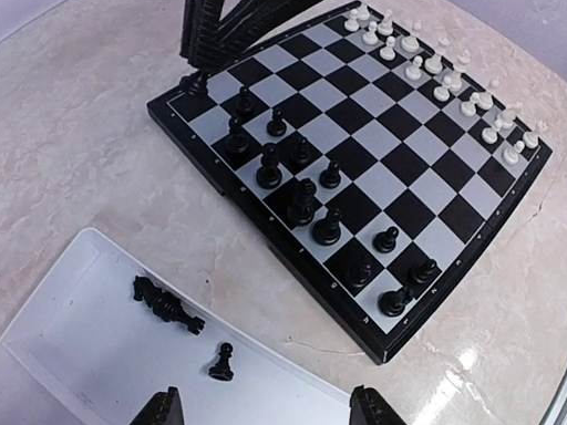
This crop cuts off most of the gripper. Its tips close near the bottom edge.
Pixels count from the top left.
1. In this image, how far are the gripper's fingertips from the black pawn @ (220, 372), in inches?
5.8
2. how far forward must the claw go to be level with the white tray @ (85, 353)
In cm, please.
11.3
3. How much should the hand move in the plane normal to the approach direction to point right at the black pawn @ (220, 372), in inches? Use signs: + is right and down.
(-1.0, 4.0)
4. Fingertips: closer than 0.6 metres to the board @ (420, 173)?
yes
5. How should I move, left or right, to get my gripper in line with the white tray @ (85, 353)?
left
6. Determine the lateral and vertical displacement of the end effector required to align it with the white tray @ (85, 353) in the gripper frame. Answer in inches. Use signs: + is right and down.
(-4.8, 4.1)
